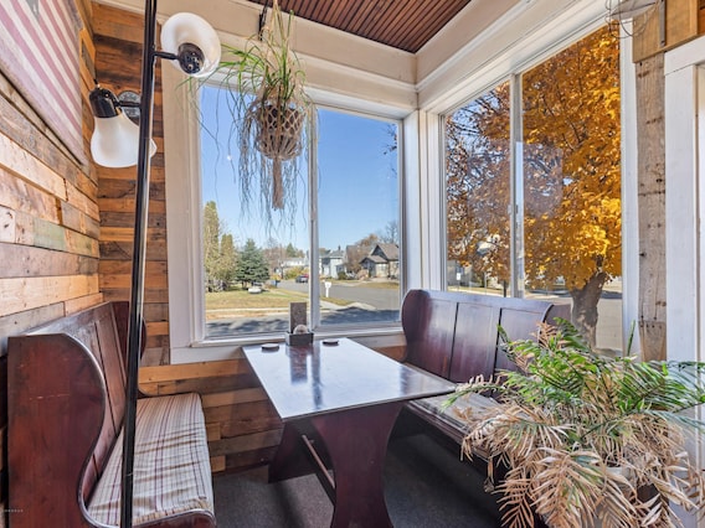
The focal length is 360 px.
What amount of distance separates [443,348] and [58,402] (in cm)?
203

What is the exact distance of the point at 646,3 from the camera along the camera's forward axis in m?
1.45

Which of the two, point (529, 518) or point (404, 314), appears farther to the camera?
point (404, 314)

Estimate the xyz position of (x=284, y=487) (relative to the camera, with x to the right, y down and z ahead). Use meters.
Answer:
(-0.39, 1.30, 2.09)

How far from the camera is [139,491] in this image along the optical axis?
1249 millimetres

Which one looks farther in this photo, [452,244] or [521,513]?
[452,244]

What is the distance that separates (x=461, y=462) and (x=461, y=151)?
7.15 feet

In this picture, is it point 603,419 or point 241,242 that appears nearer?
point 603,419

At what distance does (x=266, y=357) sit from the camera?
2.01 metres

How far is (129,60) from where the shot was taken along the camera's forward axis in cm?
213

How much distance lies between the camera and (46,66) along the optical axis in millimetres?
1262

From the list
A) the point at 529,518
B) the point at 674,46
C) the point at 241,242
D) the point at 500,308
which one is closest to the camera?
the point at 529,518

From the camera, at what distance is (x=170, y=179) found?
2.21 meters

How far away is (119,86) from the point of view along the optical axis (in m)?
2.11

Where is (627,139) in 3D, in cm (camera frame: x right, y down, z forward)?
(125, -57, 166)

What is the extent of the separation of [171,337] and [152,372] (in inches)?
9.1

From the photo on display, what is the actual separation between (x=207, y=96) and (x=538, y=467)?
265 cm

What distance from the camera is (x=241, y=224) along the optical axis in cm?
248

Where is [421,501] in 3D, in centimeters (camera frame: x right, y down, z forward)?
(37, 128, 195)

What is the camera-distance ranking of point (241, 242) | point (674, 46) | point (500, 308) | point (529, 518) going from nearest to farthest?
point (529, 518)
point (674, 46)
point (500, 308)
point (241, 242)

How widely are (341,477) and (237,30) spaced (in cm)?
270

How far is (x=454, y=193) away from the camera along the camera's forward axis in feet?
9.35

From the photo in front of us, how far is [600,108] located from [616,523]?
1775mm
